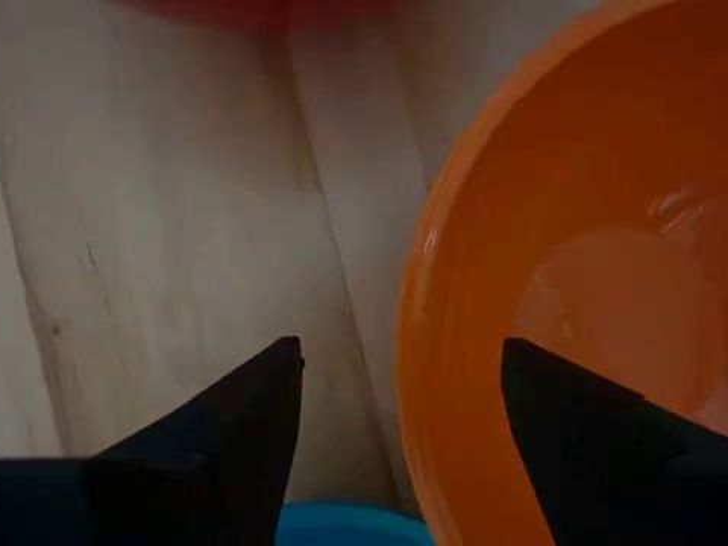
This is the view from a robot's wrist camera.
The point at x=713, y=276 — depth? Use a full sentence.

The depth of the point at x=713, y=276 is 198 millimeters.

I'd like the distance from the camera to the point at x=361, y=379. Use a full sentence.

The point at x=361, y=379 has a depth from the camera of 217 millimeters.

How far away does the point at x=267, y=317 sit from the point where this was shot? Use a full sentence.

The range from the camera to the point at x=267, y=317 is 218 millimeters.

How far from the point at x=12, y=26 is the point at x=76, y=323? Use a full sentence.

The straight-line distance between the point at x=76, y=323 and the point at x=12, y=26 is 137 millimeters.

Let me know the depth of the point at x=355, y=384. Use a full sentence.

The point at x=355, y=384 lies at roughly 217 millimeters from the camera.

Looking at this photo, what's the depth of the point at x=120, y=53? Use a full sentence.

By my estimate, the point at x=120, y=53 is 222 millimeters from the camera.

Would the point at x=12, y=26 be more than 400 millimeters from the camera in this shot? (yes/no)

No.

